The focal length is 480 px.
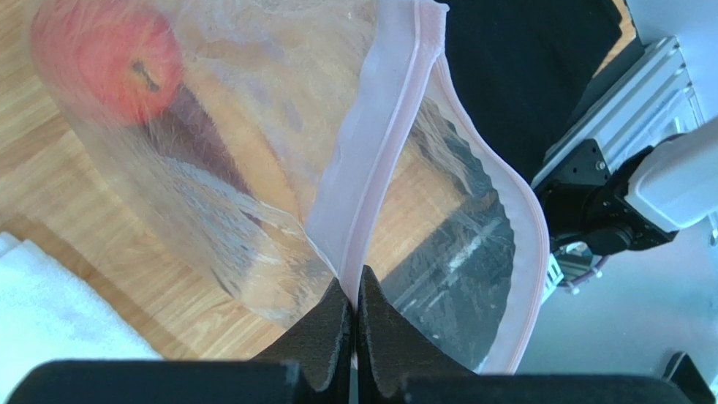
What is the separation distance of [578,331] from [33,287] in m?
0.57

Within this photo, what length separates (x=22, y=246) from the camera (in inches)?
11.31

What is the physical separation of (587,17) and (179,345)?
0.54 meters

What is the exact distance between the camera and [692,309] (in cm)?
69.7

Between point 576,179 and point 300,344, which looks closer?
point 300,344

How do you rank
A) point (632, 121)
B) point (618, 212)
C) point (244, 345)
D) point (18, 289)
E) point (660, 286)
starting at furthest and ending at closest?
point (660, 286) → point (632, 121) → point (618, 212) → point (244, 345) → point (18, 289)

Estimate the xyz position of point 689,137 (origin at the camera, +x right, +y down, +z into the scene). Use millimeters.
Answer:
(247, -48, 352)

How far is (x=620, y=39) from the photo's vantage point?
0.58m

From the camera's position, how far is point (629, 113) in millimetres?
601

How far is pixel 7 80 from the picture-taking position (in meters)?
0.32

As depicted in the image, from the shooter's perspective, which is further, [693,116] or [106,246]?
[693,116]

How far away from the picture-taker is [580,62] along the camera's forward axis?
1.742 feet

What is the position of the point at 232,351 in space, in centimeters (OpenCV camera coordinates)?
(-10.7, 12.6, 39.5)

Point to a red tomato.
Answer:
(103, 51)

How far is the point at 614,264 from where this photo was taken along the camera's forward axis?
60.7cm

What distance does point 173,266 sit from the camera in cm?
36.9

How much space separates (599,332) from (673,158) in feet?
1.06

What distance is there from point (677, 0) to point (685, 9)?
15mm
